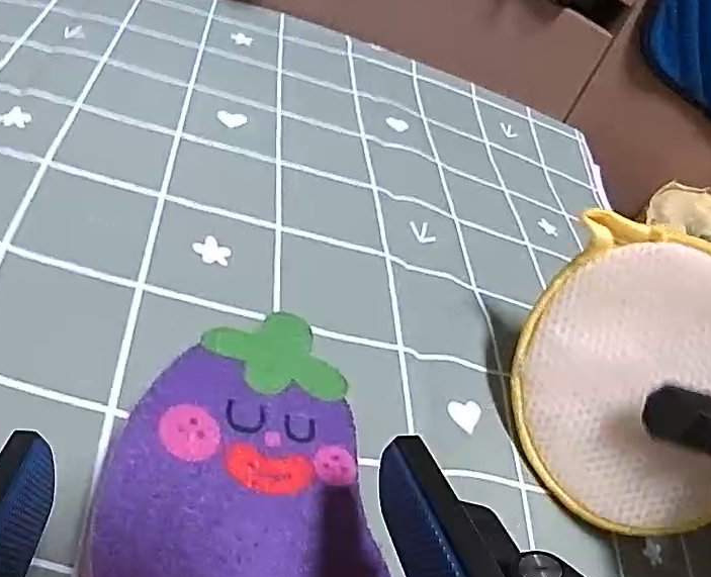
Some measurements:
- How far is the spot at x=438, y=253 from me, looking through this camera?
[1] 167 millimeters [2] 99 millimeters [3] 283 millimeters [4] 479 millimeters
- 3
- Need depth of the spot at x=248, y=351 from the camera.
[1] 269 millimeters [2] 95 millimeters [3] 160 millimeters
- 3
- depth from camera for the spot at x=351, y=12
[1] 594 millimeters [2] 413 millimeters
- 2
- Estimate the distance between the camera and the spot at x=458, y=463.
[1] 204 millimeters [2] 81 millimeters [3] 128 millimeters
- 1
